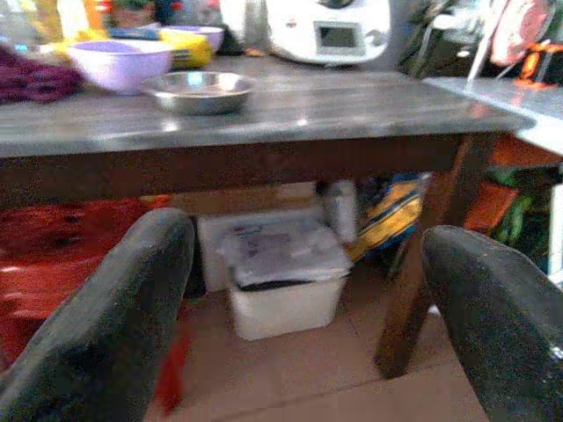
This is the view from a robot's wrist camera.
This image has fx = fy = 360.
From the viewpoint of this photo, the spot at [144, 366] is 0.069 m away.
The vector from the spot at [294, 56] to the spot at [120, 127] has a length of 0.474 m.
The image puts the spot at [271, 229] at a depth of 0.995 m.
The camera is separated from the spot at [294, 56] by 0.771 m.
